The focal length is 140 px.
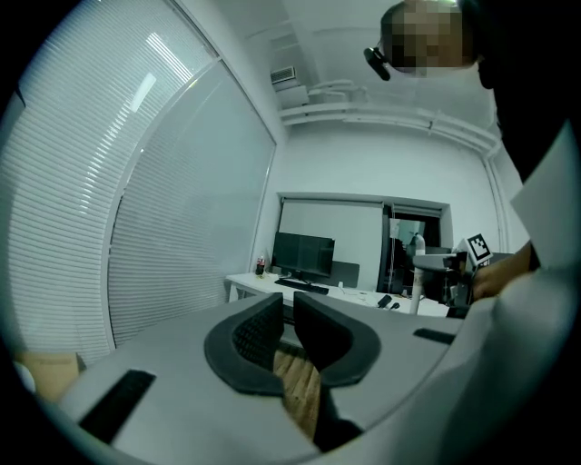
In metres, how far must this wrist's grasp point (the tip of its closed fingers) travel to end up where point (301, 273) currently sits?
1.287

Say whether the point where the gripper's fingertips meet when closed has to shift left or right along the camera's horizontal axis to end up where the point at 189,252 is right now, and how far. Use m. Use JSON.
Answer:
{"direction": "left", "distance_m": 0.635}

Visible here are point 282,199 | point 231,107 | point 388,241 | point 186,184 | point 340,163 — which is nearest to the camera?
point 186,184

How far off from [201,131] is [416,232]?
229.6cm

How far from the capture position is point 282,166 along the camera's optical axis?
5.827 ft

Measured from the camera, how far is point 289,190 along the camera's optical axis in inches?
65.27

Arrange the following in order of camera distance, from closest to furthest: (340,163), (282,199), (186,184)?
(186,184), (340,163), (282,199)

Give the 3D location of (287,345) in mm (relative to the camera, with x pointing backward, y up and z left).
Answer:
(-1184, -1220, 22)

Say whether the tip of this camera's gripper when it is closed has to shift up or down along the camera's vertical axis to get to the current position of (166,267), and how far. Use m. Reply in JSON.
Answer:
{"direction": "down", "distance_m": 0.160}

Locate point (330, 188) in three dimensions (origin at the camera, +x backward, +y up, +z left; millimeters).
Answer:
(-1491, 470, -473)

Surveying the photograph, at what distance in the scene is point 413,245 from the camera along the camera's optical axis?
50.82 inches

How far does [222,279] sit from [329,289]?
2.807 ft

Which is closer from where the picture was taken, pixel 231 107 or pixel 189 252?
pixel 189 252

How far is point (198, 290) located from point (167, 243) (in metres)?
0.393

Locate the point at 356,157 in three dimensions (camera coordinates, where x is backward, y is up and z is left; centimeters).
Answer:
(-147.3, 88.6, -82.2)

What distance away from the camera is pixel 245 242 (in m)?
1.262

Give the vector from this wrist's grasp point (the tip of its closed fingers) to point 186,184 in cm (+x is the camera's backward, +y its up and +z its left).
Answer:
(-57.2, 32.0, 61.9)

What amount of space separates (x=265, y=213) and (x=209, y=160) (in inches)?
32.65

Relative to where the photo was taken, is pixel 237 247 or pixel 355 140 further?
pixel 355 140

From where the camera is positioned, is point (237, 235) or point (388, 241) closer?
point (237, 235)

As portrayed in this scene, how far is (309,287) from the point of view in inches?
40.09

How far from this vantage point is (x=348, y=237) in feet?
4.821

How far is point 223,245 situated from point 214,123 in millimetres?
916

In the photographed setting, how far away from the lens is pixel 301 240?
1.314 m

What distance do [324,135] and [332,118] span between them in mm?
289

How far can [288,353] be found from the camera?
3.477 ft

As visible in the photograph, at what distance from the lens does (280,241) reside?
1.396 meters
